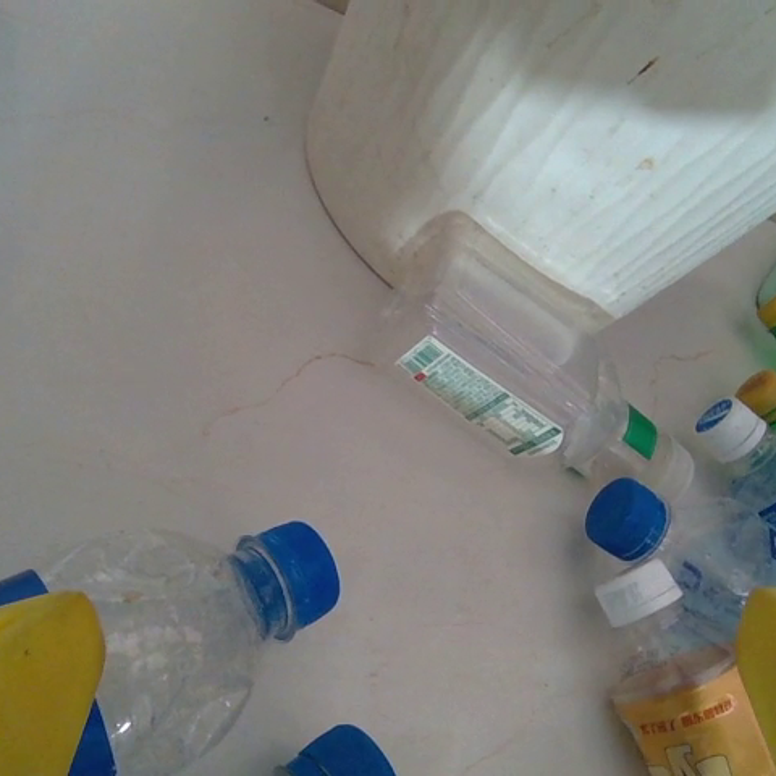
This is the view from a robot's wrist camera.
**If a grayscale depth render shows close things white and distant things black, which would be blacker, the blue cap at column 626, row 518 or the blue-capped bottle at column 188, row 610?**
the blue cap

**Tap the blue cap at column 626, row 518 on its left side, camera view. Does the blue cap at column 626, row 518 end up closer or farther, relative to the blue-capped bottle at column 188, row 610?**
farther

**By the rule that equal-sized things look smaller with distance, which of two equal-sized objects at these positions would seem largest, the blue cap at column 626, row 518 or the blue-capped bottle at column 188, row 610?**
the blue-capped bottle

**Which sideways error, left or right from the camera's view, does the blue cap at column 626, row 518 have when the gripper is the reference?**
right

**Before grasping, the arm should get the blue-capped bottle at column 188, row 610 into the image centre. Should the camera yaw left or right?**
left

